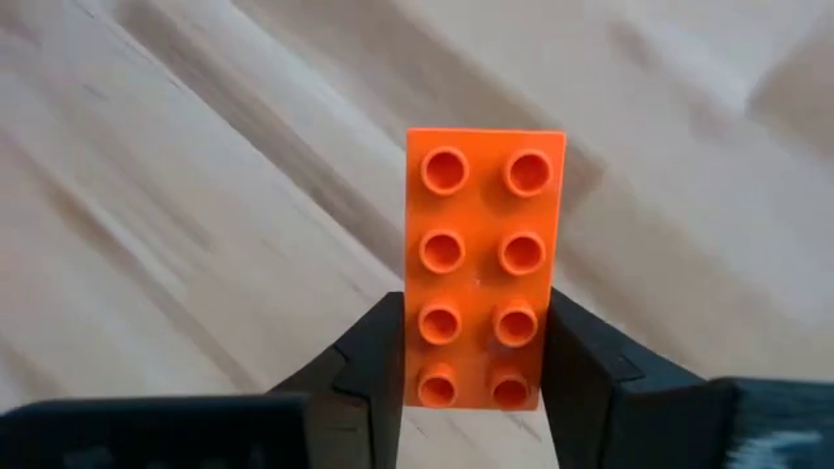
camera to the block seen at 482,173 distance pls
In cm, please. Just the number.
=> 8.3
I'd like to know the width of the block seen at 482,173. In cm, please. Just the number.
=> 3.0
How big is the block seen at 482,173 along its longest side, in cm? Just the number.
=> 5.9
